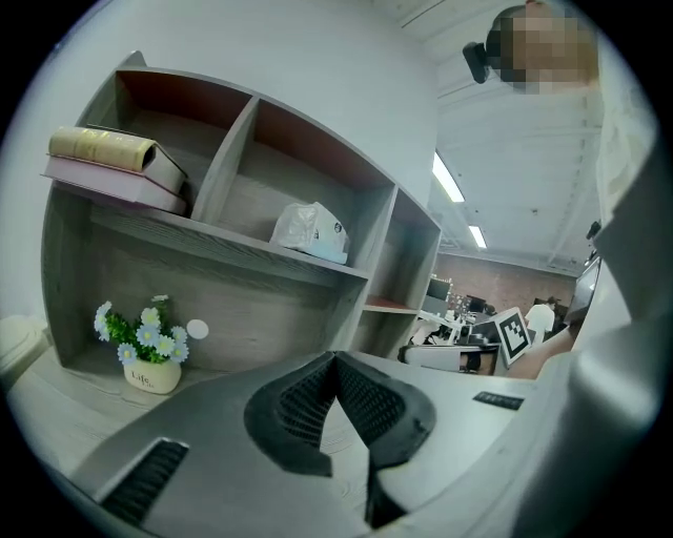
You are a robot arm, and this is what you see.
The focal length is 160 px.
Input: Please determine how far apart the point at (286, 177) and the point at (434, 316) are.
A. 2.60 m
B. 5.47 m
Output: A. 2.60 m
Input: the depth at the point at (317, 194)?
A. 0.68 m
B. 2.41 m
C. 0.36 m
D. 1.28 m
Output: C. 0.36 m
Input: is the point at (321, 124) behind the point at (286, 177) depth-wise
A. Yes
B. No
Output: B. No
